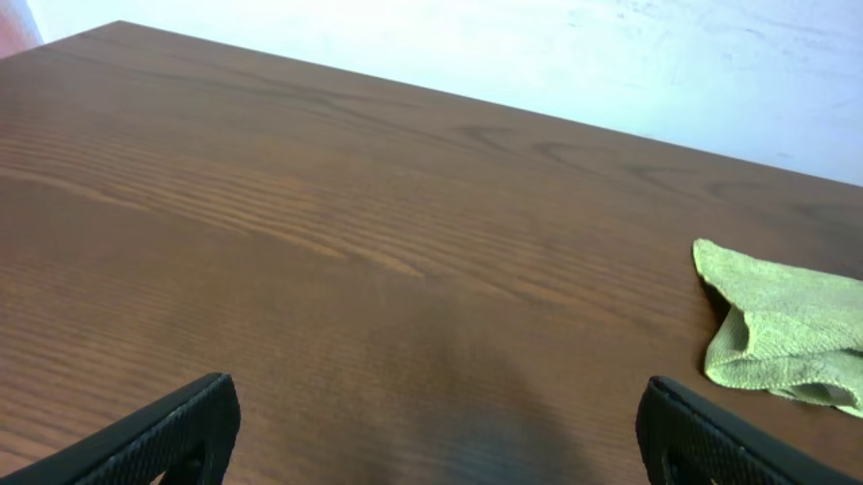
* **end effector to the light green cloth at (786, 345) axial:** 19.0 centimetres
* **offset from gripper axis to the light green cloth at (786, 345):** Right by 26.6 centimetres and down by 14.1 centimetres
